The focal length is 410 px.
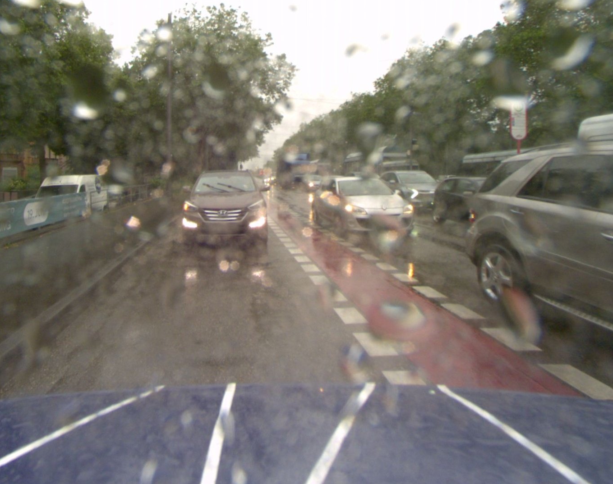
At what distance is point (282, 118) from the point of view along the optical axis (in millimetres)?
46854

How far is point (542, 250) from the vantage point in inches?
170

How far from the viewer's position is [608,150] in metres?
7.46

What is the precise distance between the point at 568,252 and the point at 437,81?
5435 centimetres

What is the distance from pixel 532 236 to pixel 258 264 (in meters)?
4.58

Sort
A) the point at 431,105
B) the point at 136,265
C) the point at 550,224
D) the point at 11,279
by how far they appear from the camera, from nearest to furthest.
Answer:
1. the point at 550,224
2. the point at 11,279
3. the point at 136,265
4. the point at 431,105

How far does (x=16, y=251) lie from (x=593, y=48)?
4825 cm

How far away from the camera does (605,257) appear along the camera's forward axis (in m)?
3.77

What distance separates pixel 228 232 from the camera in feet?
26.9

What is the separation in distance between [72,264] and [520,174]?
6.77 meters

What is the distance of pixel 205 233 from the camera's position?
8165 millimetres

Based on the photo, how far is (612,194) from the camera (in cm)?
373

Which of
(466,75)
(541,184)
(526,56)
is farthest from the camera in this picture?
(466,75)

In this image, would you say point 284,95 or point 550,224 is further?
point 284,95

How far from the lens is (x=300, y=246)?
962 centimetres

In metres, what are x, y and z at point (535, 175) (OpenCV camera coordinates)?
(2.28, -0.72, 4.68)

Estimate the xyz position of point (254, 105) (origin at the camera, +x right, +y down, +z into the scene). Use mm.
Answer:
(-5187, -12924, 37568)

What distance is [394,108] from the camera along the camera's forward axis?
209 ft

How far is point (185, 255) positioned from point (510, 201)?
18.2 ft

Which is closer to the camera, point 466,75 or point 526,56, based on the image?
point 526,56

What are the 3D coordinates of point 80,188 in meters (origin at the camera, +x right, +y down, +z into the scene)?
(-10.27, -2.29, 16.89)

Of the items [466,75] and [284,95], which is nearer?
[284,95]

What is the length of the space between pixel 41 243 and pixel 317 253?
643cm
